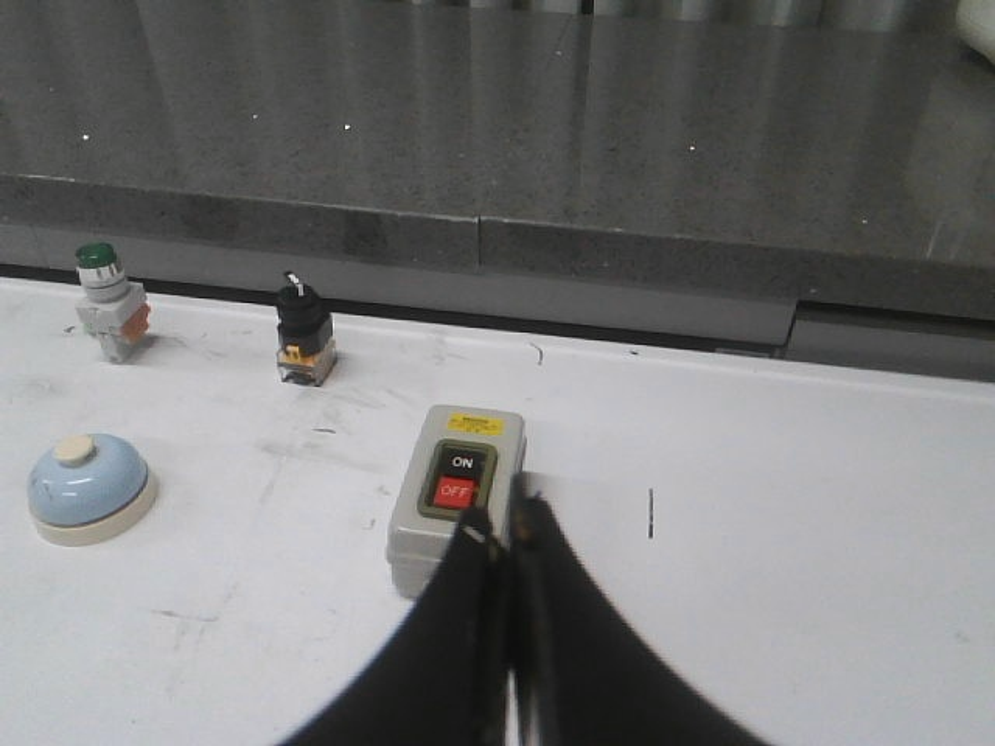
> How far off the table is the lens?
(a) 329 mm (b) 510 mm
(a) 329 mm
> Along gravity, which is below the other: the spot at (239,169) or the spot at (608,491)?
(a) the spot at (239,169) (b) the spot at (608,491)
(b) the spot at (608,491)
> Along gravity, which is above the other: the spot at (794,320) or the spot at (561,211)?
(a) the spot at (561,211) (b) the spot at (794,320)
(a) the spot at (561,211)
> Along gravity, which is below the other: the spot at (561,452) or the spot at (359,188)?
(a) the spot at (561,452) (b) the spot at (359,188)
(a) the spot at (561,452)
